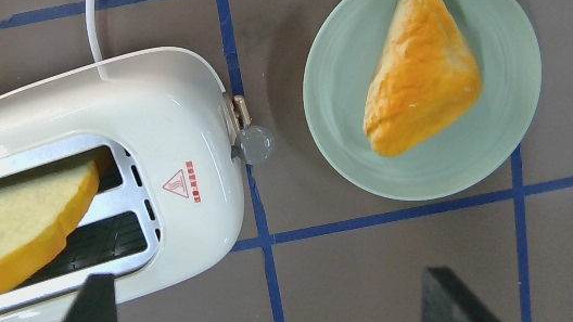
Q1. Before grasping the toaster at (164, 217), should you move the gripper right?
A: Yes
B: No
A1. B

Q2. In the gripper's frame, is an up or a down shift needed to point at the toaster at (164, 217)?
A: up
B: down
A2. B

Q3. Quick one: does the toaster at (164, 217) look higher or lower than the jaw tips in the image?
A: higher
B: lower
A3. A

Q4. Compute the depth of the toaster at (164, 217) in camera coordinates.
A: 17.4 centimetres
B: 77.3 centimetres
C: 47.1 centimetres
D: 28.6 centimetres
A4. D

